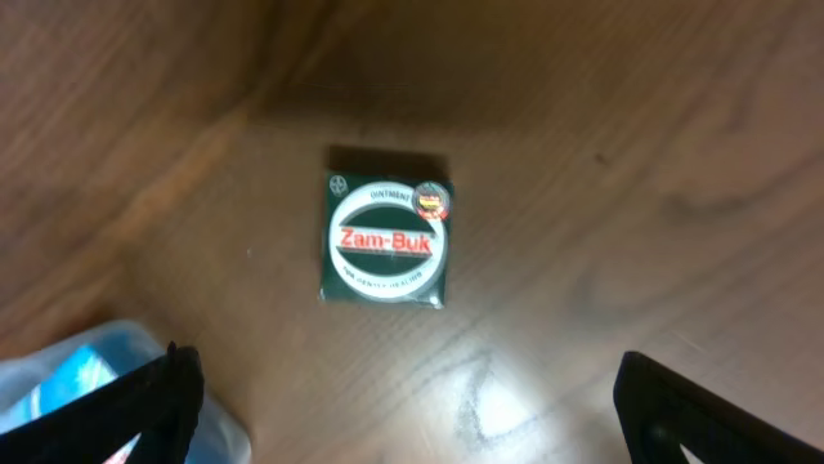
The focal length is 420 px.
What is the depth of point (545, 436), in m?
0.24
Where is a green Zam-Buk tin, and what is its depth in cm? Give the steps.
Pixel: (388, 212)
Edge pixels: (381, 302), (390, 179)
Apparent span = sqrt((390 - 381)^2 + (302 - 179)^2) = 123 px
Actual span ≈ 6.0 cm
Distance from the camera = focal length * actual span / apparent span = 420 * 6.0 / 123 = 20.5 cm
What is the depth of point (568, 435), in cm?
24.0
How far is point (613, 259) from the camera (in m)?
0.23
